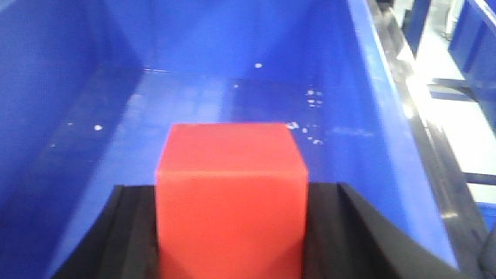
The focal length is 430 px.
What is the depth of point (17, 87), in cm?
42.6
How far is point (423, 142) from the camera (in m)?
0.522
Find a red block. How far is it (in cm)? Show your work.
Position in the image: (233, 180)
Edges: (157, 211), (305, 211)
Size in pixels = 305 - 157 = 148 px
True size: about 3.4 cm
Depth = focal length * true size / size in pixels = 430 * 3.4 / 148 = 9.9 cm
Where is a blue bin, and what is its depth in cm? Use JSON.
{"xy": [110, 47], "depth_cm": 60.7}
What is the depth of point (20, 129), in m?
0.439
